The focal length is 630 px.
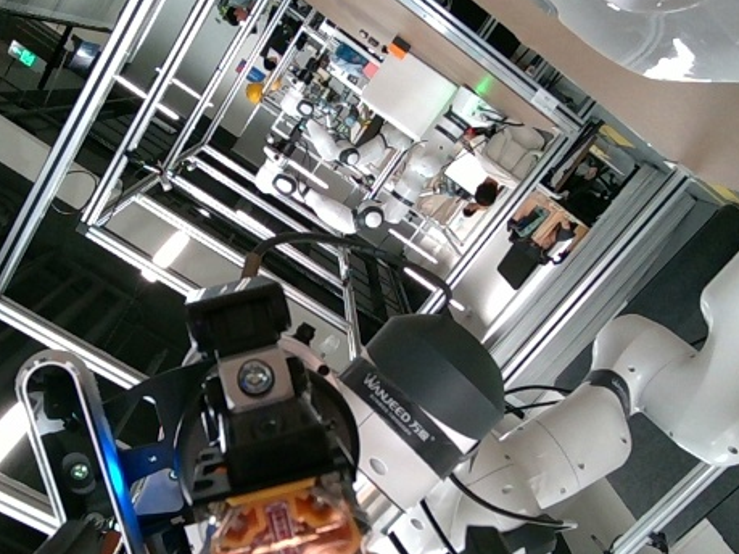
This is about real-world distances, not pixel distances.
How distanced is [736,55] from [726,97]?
0.627 meters

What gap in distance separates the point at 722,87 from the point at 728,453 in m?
0.472

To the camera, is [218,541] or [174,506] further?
[174,506]

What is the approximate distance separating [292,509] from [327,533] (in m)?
0.014

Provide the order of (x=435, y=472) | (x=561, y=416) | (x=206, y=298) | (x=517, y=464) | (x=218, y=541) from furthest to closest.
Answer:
(x=561, y=416) → (x=517, y=464) → (x=435, y=472) → (x=206, y=298) → (x=218, y=541)

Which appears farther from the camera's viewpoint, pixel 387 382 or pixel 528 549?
pixel 528 549

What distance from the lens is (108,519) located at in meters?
0.251

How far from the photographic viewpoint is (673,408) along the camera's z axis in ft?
2.649

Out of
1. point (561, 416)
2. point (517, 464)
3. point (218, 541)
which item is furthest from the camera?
point (561, 416)

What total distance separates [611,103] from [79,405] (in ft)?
4.225

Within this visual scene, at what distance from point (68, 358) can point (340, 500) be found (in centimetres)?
13.1

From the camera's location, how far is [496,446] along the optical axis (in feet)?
2.418

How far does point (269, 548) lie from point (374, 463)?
0.139 metres

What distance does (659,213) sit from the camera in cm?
148.1

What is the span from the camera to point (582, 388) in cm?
84.4

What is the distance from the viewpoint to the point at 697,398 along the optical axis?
78.5cm

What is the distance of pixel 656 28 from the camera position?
1.244 feet

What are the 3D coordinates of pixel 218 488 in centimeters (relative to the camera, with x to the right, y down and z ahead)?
(-5.2, 7.2, 20.6)

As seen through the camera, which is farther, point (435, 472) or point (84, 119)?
point (84, 119)

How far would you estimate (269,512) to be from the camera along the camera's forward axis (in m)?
0.201

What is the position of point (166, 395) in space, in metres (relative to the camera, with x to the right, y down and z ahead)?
(-0.086, 0.050, 0.258)

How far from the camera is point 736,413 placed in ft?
2.474

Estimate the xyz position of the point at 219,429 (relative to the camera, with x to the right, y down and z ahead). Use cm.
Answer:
(-5.5, 5.6, 22.5)
